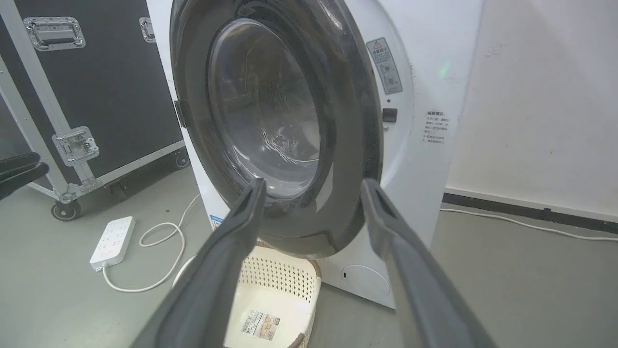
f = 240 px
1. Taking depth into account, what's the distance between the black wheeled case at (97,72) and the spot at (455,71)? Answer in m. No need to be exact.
1.21 m
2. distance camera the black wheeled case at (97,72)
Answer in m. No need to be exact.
0.89 m
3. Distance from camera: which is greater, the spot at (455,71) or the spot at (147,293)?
the spot at (147,293)
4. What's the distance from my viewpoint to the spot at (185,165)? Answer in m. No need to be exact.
1.41 m
